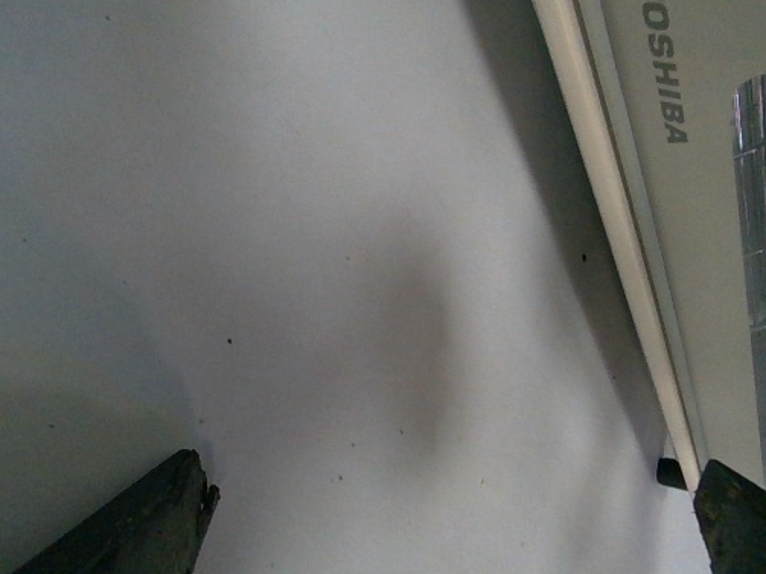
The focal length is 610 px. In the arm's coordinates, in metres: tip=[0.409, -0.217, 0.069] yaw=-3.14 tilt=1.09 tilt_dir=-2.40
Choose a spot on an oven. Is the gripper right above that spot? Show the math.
Oven: pixel (689, 220)
Going straight down, the gripper lands at: (303, 467)
Offset right in the image ≈ 0.097 m
Offset up in the image ≈ 0.070 m
Image right, in the arm's axes = (cos(yaw), sin(yaw)) = (cos(-3.14), sin(-3.14)) = (-1.000, -0.002)
Image up, in the arm's axes = (-sin(yaw), cos(yaw)) = (0.002, -1.000)
Move = offset right × image right + offset up × image up = 0.097 × (-1.000, -0.002) + 0.070 × (0.002, -1.000) = (-0.097, -0.070) m
Goal = tip + move = (0.409, -0.217) + (-0.097, -0.070) = (0.312, -0.287) m
Length of the move = √((-0.097)² + (-0.070)²) = 0.120 m
Lined up (within 0.02 m)? 0.120 ≥ 0.02, so no
